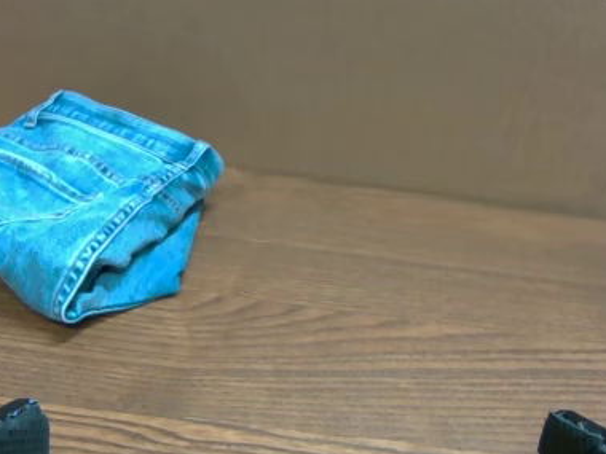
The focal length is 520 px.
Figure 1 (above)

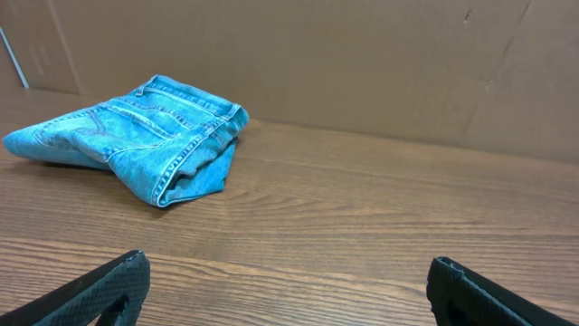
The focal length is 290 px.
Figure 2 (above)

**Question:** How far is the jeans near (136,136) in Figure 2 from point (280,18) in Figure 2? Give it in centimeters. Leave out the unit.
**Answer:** 31

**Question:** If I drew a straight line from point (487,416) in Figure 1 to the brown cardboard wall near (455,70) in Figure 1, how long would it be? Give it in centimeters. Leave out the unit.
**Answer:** 37

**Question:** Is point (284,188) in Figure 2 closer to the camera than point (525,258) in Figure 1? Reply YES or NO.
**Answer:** YES

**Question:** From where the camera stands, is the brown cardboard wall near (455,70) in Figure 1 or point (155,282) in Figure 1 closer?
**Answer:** point (155,282) in Figure 1

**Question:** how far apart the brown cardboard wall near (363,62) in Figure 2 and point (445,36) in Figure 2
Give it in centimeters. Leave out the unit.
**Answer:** 15

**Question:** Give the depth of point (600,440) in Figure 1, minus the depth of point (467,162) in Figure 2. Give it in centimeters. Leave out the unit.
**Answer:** -50

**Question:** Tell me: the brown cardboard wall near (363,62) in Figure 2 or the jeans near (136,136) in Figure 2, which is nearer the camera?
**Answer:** jeans

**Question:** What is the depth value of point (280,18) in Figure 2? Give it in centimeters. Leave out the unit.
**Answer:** 51

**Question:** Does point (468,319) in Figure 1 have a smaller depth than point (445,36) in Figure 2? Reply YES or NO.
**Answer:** YES

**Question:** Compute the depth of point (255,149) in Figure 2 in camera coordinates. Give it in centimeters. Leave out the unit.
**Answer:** 51

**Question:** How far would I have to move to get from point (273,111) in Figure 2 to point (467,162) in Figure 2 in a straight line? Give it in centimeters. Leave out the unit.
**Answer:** 40

